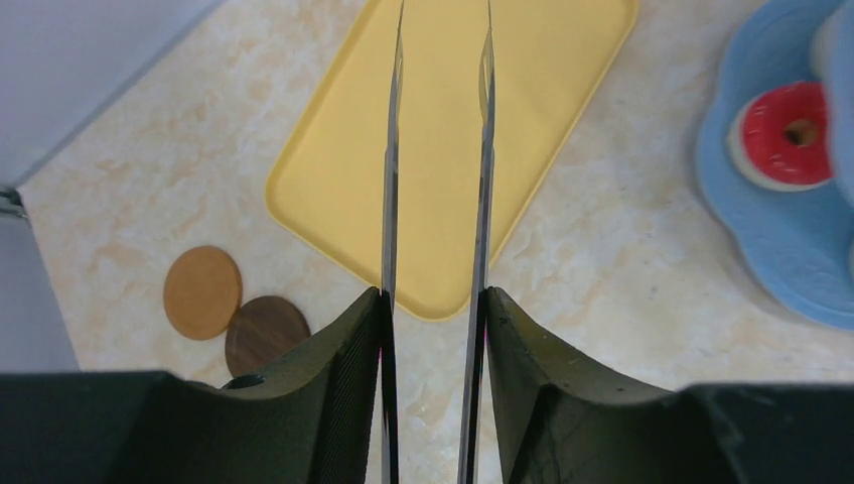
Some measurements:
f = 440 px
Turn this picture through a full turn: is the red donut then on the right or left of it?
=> Right.
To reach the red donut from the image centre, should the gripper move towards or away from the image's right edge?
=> Towards.
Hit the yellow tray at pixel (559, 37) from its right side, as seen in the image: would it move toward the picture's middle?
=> Yes.
